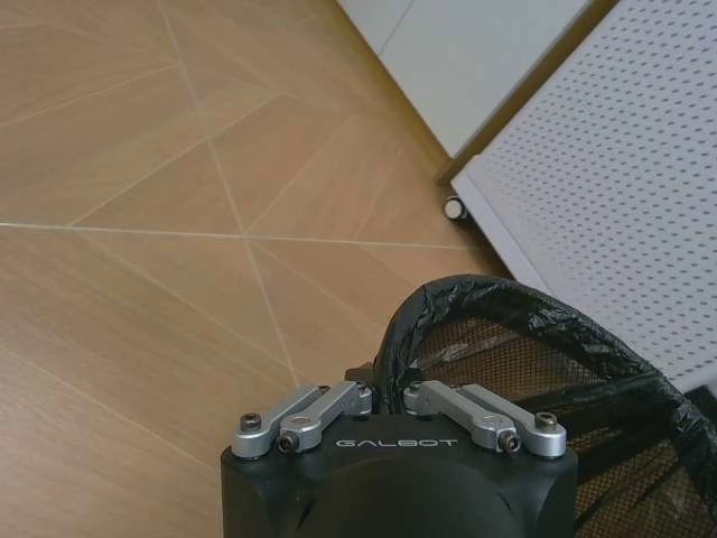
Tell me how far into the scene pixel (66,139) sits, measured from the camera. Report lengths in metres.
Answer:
0.546 metres
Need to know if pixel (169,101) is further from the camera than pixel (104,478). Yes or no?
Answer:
Yes
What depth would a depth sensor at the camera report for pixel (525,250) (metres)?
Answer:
0.827 metres
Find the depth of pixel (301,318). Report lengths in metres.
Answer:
0.573 metres
